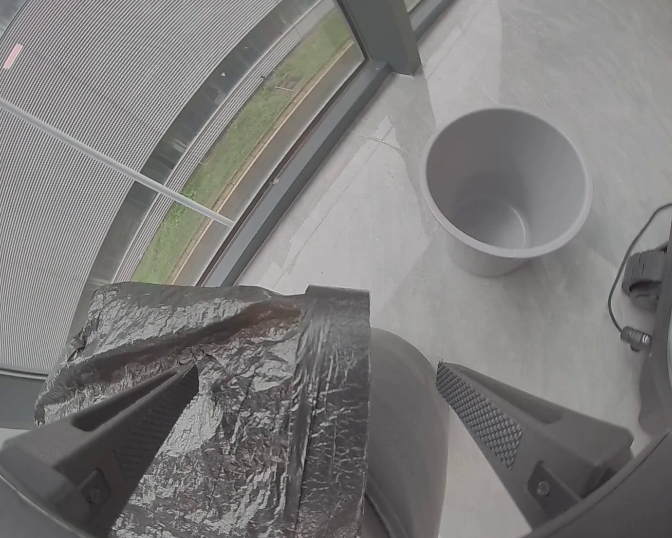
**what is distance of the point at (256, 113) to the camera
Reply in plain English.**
The range from the camera to the point at (256, 113) is 53.8cm.

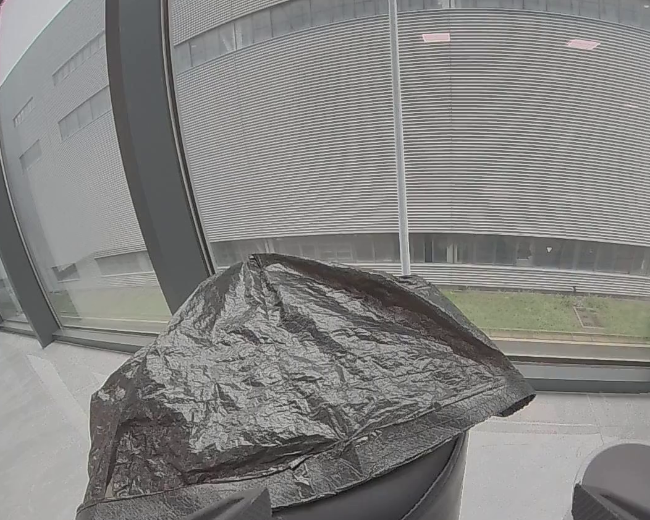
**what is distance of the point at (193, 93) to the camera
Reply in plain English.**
The range from the camera to the point at (193, 93) is 86.3cm.

